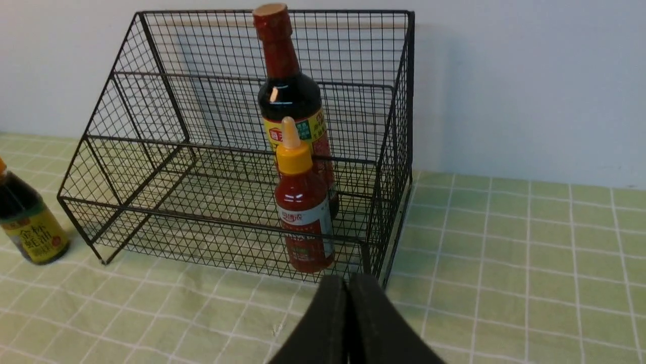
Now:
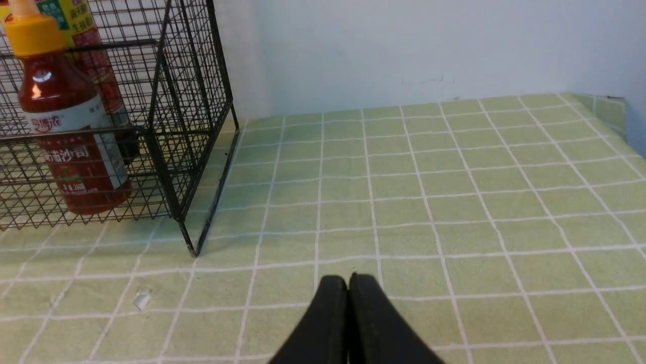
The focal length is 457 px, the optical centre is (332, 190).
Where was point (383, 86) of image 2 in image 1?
[556, 164]
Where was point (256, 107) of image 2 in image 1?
[429, 161]
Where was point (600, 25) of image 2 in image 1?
out of view
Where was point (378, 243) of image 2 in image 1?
[528, 349]
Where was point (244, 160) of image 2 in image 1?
[415, 221]
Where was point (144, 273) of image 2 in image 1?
hidden
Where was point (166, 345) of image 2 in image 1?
out of view
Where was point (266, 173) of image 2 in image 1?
[434, 241]
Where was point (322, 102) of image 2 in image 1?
[492, 168]
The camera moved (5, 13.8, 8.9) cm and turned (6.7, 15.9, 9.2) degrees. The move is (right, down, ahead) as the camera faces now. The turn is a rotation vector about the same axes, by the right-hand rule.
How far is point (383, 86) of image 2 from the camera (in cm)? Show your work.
In image 1: (556, 164)
Lens distortion: small
Without the rotation = (556, 164) rotated by (-6.7, -15.9, -9.2) degrees = (412, 195)
Parallax in y = 195 - 86 = 109 px
Pixels from centre = 195 - 190 = 5 px
Depth = (focal length * move down - pixels from centre * move ahead) / parallax = (457 * 13.8 - 5 * 8.9) / 109 = (6306.6 - 44.5) / 109 = 6262.1 / 109 = 57.5 cm
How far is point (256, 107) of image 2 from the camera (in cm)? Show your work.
In image 1: (429, 161)
Lens distortion: small
Without the rotation = (429, 161) rotated by (-6.7, -15.9, -9.2) degrees = (300, 210)
Parallax in y = 210 - 107 = 103 px
Pixels from centre = 210 - 190 = 20 px
Depth = (focal length * move down - pixels from centre * move ahead) / parallax = (457 * 13.8 - 20 * 8.9) / 103 = (6306.6 - 178) / 103 = 6128.6 / 103 = 59.5 cm
